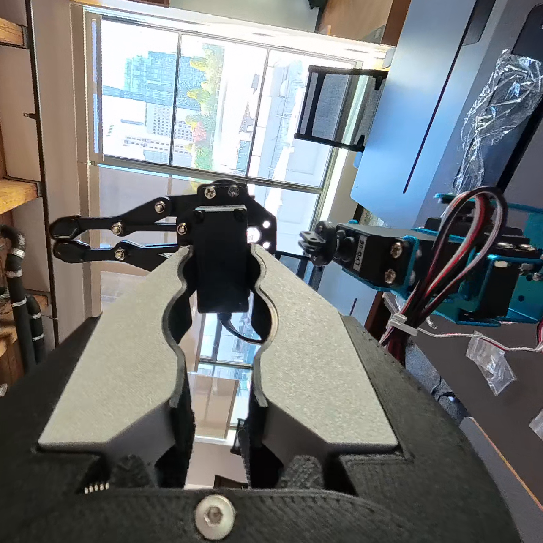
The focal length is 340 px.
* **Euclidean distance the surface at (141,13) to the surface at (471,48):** 2.499 m
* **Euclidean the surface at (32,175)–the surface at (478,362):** 3.676 m
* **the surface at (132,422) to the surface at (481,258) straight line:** 0.136 m
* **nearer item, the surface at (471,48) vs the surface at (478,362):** the surface at (478,362)
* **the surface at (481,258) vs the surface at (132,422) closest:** the surface at (132,422)
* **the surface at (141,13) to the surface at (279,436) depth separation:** 2.551 m
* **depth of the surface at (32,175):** 2.956 m
